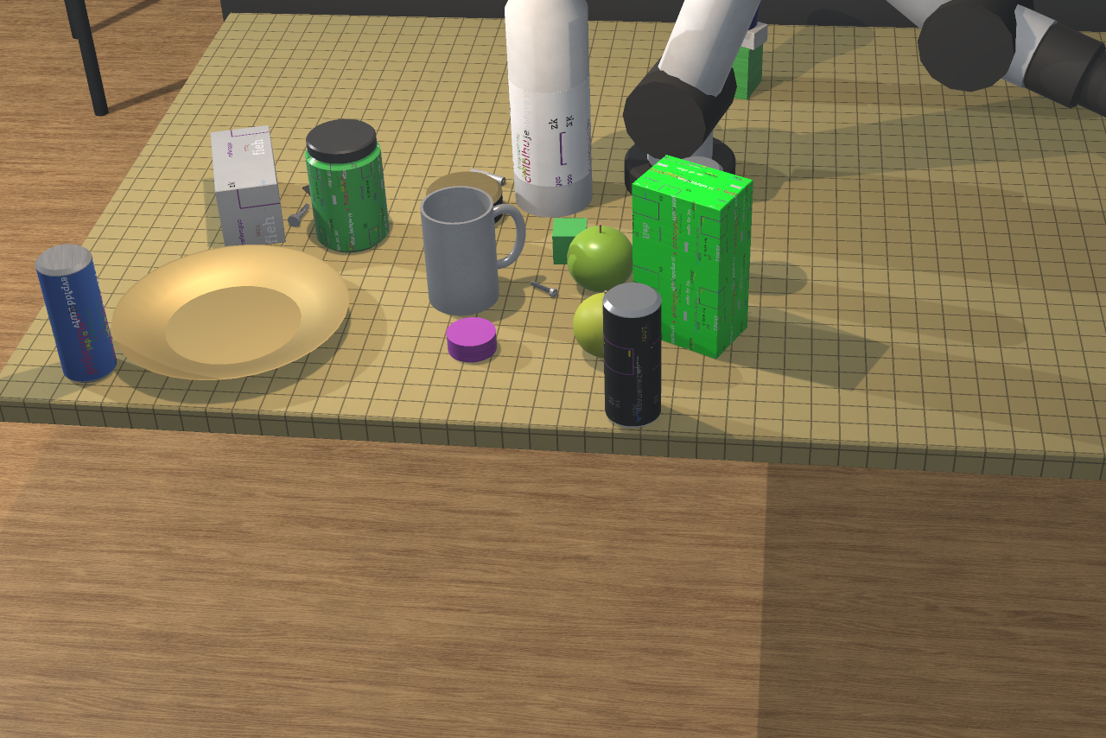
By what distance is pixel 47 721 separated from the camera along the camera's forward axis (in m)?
2.118

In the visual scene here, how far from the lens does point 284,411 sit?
1624mm

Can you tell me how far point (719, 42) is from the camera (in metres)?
1.777

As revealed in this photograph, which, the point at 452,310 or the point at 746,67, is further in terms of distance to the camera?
the point at 746,67

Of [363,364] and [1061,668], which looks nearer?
[363,364]

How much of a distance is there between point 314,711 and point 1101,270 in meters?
1.078

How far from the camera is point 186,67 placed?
3.557m

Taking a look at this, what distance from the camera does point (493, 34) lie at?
2.265 metres

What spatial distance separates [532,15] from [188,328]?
48.0 cm

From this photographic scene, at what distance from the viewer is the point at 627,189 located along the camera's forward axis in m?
1.920

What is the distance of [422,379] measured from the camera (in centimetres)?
165.7

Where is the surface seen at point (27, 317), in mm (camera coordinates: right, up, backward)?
(-882, 86, -2835)

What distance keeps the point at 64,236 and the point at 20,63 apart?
745 mm

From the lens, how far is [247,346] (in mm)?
1705

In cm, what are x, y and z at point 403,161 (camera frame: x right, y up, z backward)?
(-17.7, 24.6, -200.1)

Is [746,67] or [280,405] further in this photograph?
[746,67]

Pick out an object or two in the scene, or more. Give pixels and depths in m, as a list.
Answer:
- box (695,251): 1.606 m
- plate (230,312): 1.754 m

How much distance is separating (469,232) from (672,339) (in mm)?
228
